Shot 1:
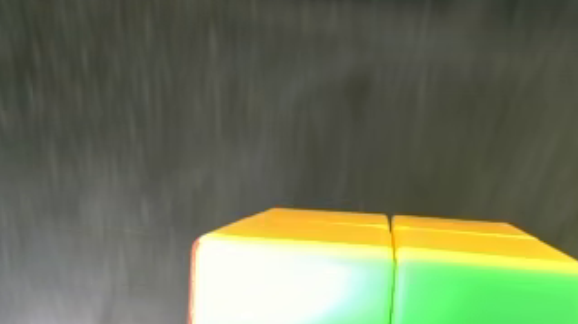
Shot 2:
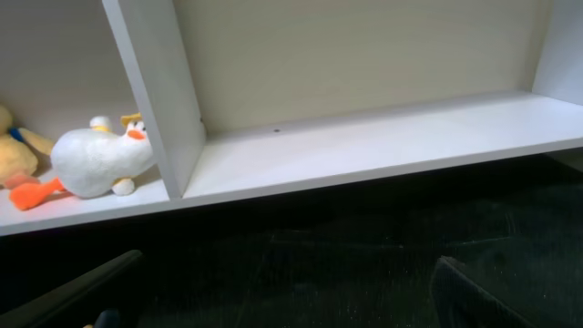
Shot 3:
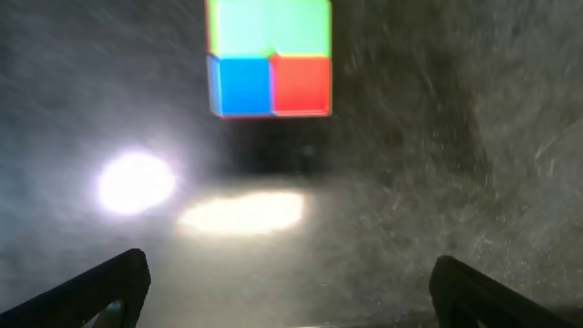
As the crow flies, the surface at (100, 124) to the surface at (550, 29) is 284 millimetres.
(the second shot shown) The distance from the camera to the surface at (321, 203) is 429 millimetres.
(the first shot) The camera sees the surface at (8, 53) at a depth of 232 millimetres.
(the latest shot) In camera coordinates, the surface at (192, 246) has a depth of 185 millimetres.
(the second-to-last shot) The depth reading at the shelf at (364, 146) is 362 millimetres.
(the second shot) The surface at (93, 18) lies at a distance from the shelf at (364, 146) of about 358 millimetres.
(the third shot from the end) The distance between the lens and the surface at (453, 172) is 227 millimetres.
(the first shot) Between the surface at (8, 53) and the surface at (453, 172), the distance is 169 millimetres.
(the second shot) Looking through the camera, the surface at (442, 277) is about 92 millimetres away.
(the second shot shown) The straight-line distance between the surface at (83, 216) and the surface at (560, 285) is 463 millimetres.
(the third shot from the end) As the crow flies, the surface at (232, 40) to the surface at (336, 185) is 67 millimetres.
